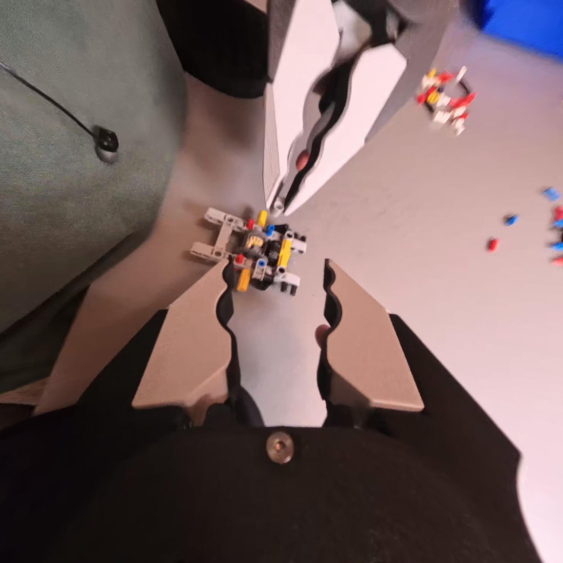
Range to the point at (380, 307)? [metres]
Answer: About 0.095 m.
From the camera, how far is the blue bin located at (524, 21)? [metres]
Answer: About 0.344 m.
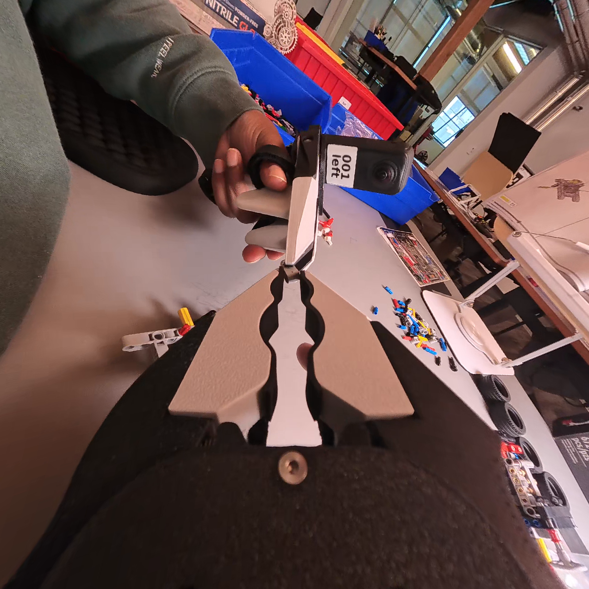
Range to the point at (50, 39)? [metres]
Answer: About 0.245 m.
From the camera, how far is the point at (521, 110)? [metres]
Answer: About 3.944 m.
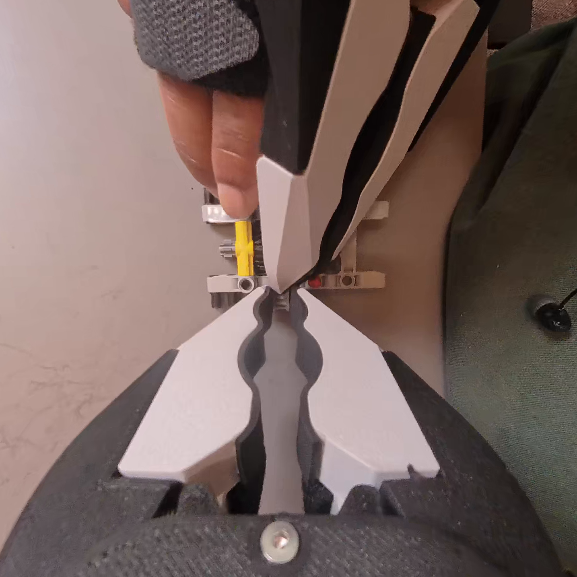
Range to the table located at (21, 227)? [metres]
Answer: About 0.138 m.
From the camera, how far is the point at (418, 63)? [metres]
Answer: About 0.093 m.
